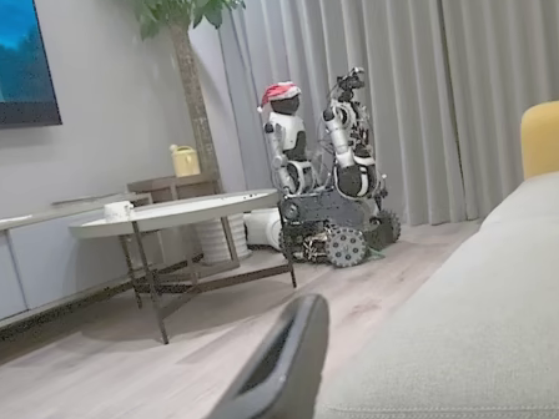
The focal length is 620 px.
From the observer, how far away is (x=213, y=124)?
4.117 meters

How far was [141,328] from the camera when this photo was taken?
263.4 cm

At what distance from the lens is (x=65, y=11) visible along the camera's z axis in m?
3.310

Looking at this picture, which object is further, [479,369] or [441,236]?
[441,236]

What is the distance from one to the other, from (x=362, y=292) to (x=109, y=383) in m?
1.004

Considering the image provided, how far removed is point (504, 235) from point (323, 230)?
1843mm

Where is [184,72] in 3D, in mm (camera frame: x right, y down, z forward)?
(-501, -752, 3757)

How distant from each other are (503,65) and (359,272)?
159.8 centimetres

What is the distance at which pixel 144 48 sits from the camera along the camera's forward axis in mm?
3716

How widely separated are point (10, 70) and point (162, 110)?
900 millimetres

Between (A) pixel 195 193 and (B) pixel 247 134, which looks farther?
(B) pixel 247 134

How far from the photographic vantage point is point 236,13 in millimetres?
4272

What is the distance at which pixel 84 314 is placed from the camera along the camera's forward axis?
119.13 inches

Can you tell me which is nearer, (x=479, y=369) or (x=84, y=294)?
(x=479, y=369)

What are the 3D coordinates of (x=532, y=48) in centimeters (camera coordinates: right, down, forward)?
(143.2, -94.7, 341.0)

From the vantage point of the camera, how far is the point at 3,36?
2.985 metres

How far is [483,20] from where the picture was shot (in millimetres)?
3524

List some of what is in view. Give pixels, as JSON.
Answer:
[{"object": "coffee table", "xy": [179, 221]}]
